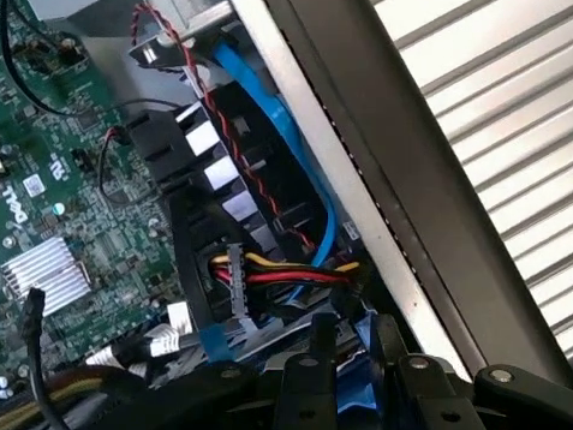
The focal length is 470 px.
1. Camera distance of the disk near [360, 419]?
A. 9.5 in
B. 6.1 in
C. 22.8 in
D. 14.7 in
A
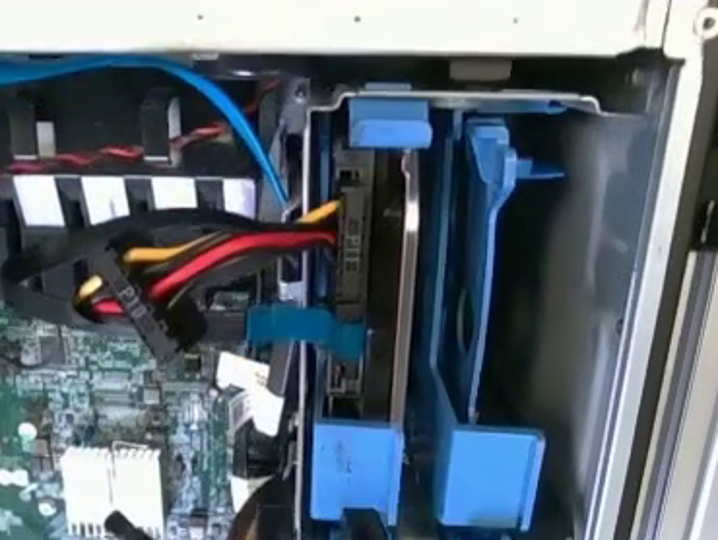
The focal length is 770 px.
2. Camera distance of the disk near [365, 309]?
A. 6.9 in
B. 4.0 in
A
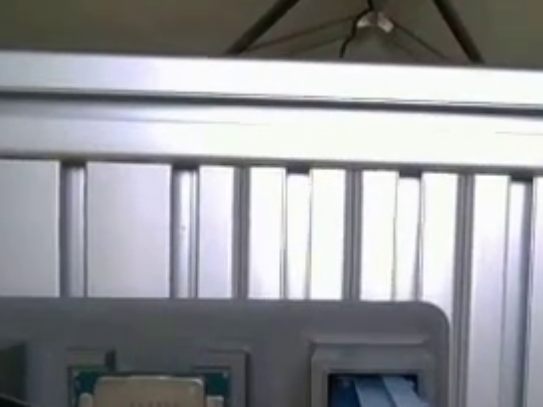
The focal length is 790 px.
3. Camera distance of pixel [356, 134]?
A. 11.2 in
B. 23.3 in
A
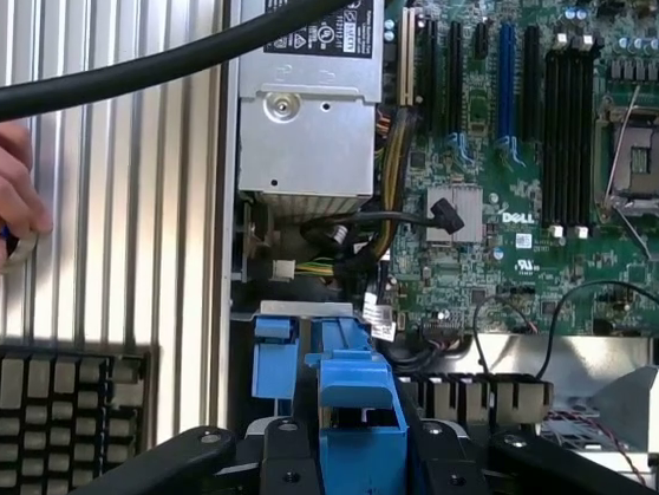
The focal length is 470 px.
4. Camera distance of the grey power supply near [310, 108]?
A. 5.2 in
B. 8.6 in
B
